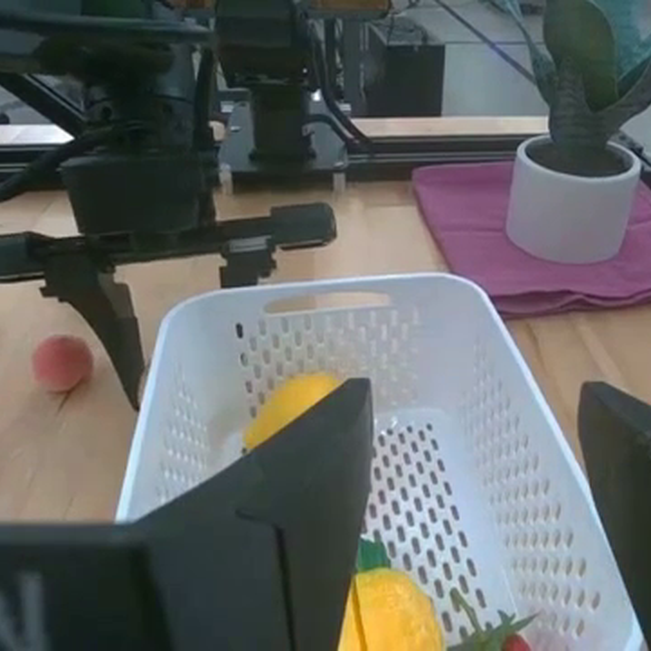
I want to add a text label beside the lemon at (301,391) on its side facing the gripper. Should it go to the right or left of the lemon?
Answer: right
Panning which way, left or right, would be sensible if you want the basket at (481,514) centred in the shot?
Answer: right
Which thirds line would the basket at (481,514) have to cross the centre of the frame to reach: right or left?
Answer: left
